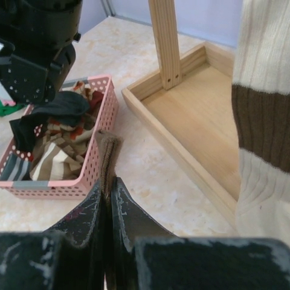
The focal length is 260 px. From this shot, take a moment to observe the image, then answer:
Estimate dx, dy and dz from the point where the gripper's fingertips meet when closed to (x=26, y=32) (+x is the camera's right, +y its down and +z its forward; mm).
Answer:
(-86, -123, 77)

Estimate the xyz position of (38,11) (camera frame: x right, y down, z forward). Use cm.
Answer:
(-8.7, -10.8, 20.3)

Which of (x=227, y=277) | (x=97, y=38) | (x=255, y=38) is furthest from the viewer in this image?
(x=97, y=38)

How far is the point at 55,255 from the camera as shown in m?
0.03

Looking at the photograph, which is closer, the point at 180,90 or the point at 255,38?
the point at 255,38

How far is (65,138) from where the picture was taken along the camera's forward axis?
0.55m

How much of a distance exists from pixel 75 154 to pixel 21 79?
265 mm

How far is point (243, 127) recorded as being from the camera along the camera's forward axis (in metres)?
0.17

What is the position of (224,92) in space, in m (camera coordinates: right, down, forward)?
(0.169, -0.113, 0.585)

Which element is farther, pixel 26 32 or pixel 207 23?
pixel 207 23

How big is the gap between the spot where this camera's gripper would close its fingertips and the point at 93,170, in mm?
347

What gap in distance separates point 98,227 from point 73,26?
0.20 m

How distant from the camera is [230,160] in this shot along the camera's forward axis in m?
0.48

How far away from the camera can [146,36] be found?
83.1cm

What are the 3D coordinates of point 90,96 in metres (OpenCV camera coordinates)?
(-0.134, -0.116, 0.621)

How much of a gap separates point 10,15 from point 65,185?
29.0 cm

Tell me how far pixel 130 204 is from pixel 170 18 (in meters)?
0.50

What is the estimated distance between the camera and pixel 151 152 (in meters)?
0.54

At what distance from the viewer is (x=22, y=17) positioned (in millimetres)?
212

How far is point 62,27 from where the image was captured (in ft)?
0.73

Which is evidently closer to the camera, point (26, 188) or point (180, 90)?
point (26, 188)

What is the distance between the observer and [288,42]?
0.415ft

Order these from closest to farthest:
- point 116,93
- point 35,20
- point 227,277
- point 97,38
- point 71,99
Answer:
point 227,277 → point 35,20 → point 71,99 → point 116,93 → point 97,38

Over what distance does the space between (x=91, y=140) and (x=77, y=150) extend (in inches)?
2.86

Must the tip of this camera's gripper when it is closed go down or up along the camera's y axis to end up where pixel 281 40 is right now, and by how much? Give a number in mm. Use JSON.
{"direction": "up", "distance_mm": 70}

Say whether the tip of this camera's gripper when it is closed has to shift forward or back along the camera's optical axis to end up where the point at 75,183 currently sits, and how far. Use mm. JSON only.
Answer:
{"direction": "forward", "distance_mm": 280}

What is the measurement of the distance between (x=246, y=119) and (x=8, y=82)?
23.7 cm
